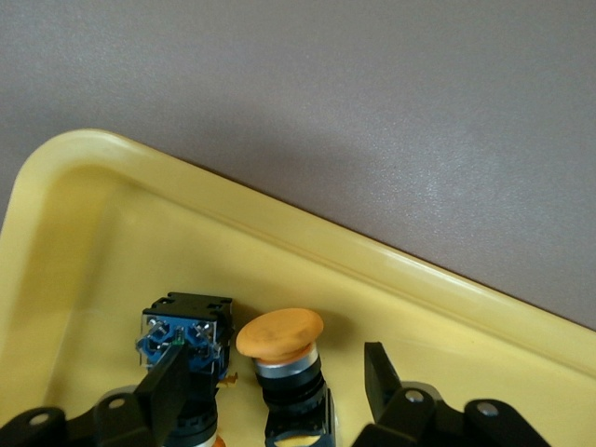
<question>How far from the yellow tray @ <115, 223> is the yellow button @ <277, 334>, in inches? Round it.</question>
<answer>about 4 inches</answer>
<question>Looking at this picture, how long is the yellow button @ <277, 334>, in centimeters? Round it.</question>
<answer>about 3 centimeters</answer>
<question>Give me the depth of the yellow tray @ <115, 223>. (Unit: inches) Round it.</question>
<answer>about 7 inches</answer>
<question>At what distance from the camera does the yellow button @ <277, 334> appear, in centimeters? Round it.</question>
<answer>about 15 centimeters</answer>
